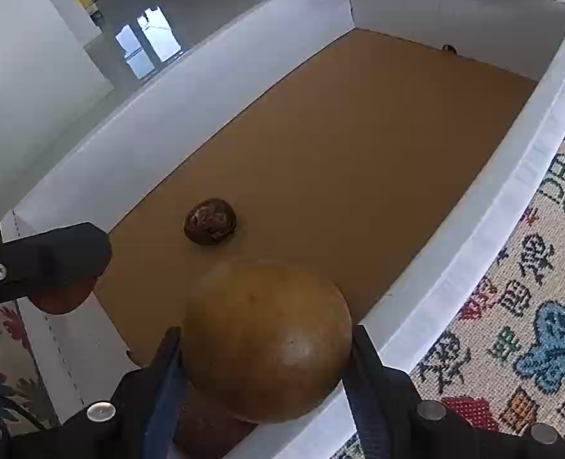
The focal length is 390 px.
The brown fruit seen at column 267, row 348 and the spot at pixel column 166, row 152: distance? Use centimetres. ~30.9 centimeters.
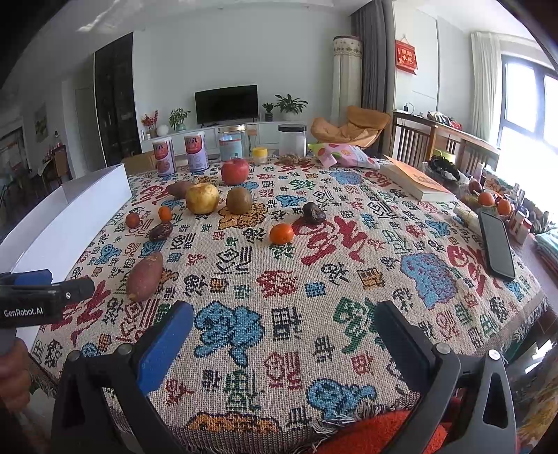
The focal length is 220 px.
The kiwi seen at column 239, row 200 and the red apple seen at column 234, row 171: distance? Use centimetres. ~13.6 centimeters.
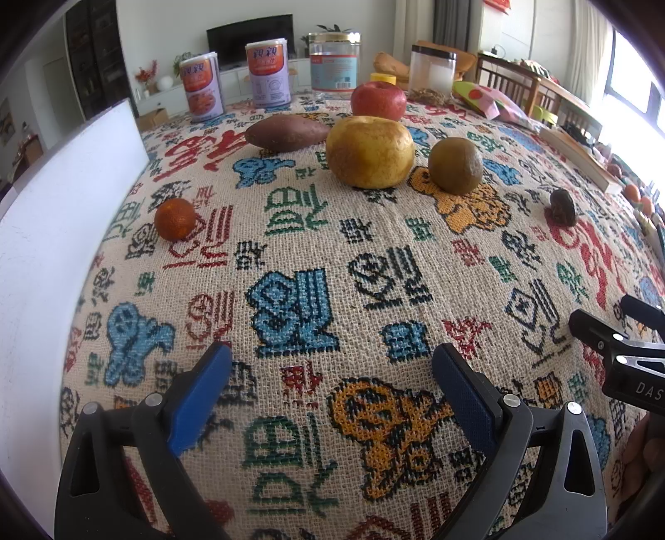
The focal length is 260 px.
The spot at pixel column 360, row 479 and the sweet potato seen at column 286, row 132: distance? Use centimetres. ~25.3 centimeters.
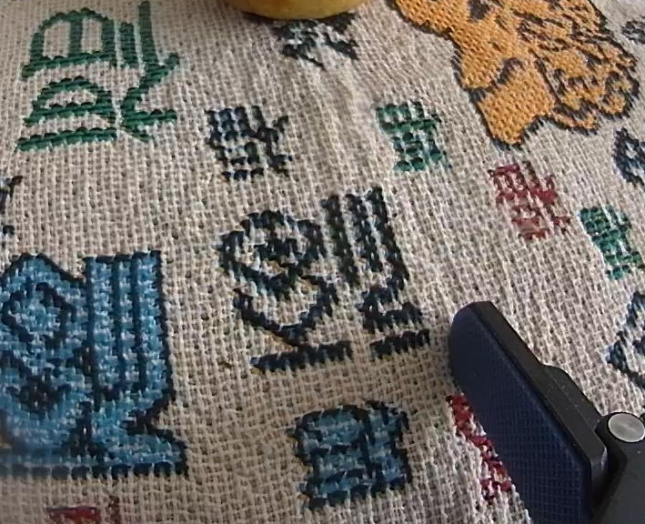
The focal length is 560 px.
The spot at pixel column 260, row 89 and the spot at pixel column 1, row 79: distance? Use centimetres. ~7.3 centimeters.
